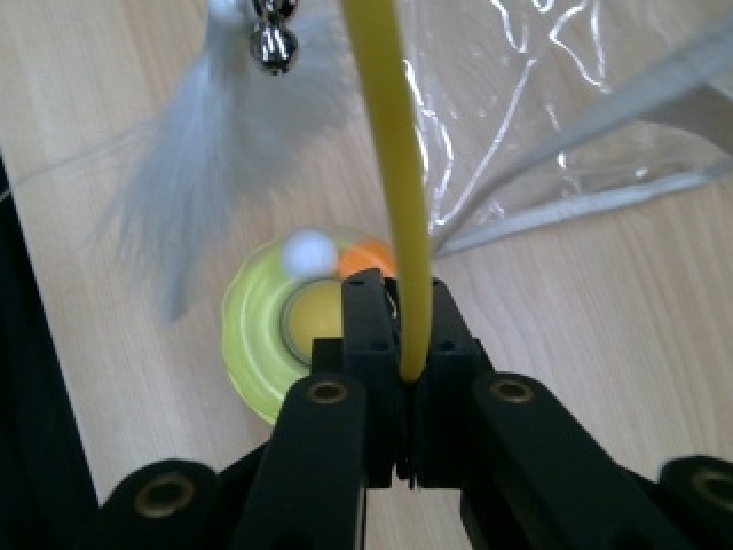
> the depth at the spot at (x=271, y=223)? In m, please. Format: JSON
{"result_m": 0.279}
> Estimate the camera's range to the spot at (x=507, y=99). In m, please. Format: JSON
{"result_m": 0.312}
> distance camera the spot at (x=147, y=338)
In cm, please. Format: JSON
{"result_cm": 26.1}
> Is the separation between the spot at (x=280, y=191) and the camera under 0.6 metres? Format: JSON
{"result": true}
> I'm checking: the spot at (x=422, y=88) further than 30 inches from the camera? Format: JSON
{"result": false}
